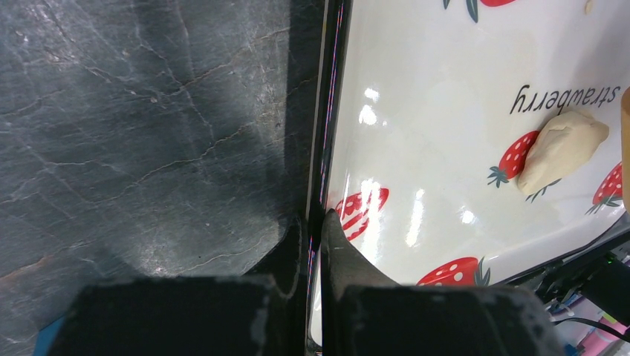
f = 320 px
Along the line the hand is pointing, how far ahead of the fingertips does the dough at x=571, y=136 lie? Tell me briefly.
Still 0.06 meters.

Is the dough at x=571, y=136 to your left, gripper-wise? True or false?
False

